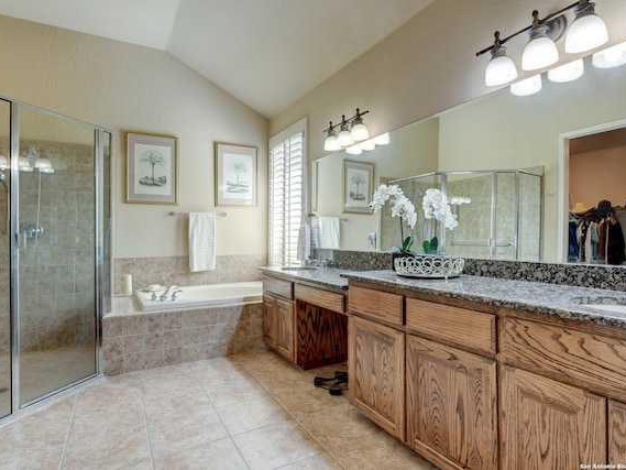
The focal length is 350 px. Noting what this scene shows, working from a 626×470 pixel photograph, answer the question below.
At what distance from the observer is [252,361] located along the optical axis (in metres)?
3.06

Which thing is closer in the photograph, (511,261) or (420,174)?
(511,261)

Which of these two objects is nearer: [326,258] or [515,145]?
[515,145]

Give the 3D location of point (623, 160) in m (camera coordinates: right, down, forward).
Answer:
(1.22, -0.29, 1.36)

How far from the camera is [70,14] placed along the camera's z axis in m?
3.20

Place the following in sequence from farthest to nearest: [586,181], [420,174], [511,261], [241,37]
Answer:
[241,37], [420,174], [511,261], [586,181]

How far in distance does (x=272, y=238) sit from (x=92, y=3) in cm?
271

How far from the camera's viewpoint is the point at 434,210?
2.13 metres

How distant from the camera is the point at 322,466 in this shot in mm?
1639

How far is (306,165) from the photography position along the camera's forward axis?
3.50 m

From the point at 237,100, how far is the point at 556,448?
4115 millimetres

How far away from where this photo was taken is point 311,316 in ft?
9.10

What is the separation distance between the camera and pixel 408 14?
223 centimetres

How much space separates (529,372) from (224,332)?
8.56 feet

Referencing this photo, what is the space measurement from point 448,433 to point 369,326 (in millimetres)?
595

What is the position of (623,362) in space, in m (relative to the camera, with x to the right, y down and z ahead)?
(0.82, 0.34, 0.91)

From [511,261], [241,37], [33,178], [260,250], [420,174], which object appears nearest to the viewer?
[511,261]

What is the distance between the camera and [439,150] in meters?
2.11

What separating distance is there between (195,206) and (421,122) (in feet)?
8.67

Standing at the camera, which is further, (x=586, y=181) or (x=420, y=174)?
(x=420, y=174)

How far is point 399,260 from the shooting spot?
6.35 feet

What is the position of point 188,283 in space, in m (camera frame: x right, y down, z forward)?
(-1.35, 0.53, 3.87)

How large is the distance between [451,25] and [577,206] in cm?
122
